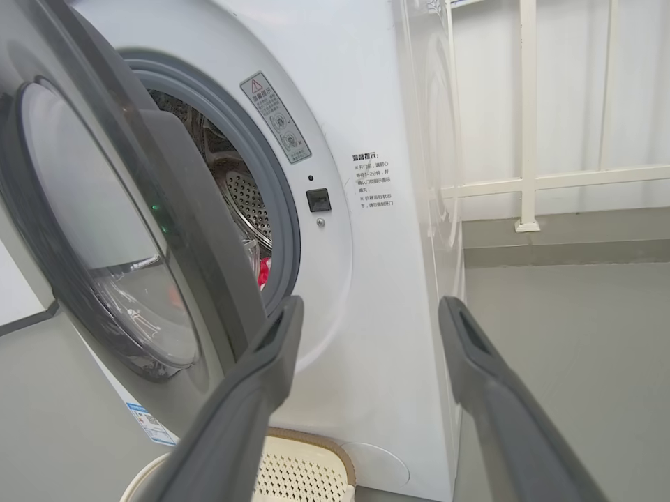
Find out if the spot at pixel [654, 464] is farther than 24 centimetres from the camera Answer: Yes.
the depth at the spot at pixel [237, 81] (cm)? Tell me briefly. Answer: Close to 32.7 centimetres.
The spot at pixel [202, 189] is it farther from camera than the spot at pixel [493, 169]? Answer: No.
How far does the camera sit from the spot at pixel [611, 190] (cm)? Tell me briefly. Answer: 111.8 centimetres, roughly.
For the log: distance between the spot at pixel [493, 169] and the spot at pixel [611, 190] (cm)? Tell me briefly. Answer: 41.5 centimetres or so.
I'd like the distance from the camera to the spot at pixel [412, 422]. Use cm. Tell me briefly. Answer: Maybe 40.2 centimetres.
